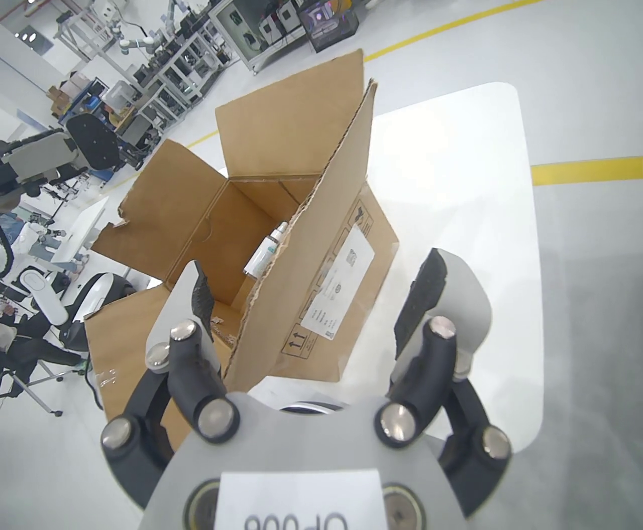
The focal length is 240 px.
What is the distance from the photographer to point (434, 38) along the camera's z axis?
1.53 metres

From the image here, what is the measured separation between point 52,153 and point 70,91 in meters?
6.32

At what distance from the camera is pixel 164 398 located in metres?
0.08

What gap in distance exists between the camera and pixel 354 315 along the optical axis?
329mm

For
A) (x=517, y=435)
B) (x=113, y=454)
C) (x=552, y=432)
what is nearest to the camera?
(x=113, y=454)

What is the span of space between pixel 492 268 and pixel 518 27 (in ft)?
6.13

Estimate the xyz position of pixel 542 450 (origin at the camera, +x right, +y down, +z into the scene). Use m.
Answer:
(0.594, 0.491, 0.529)

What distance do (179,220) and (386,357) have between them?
15.37 inches

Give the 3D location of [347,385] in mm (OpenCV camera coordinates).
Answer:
(55, 182, 336)

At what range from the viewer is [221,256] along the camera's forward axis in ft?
1.50

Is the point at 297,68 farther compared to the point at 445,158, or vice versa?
the point at 297,68

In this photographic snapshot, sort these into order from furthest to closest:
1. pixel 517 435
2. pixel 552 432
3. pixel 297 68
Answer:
pixel 297 68 > pixel 552 432 > pixel 517 435

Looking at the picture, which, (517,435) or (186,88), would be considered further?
(186,88)

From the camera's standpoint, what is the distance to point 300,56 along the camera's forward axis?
2.69 metres

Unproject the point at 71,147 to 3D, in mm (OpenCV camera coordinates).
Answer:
(-250, -116, 242)

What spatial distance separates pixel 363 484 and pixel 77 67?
22.199 ft

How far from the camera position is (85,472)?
173.5cm

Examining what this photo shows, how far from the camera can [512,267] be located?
0.28m

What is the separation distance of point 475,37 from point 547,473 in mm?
2103

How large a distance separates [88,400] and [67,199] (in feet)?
15.14

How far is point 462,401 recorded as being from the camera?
0.227ft

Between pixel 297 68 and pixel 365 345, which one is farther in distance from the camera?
pixel 297 68

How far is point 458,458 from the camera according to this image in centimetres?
6.1
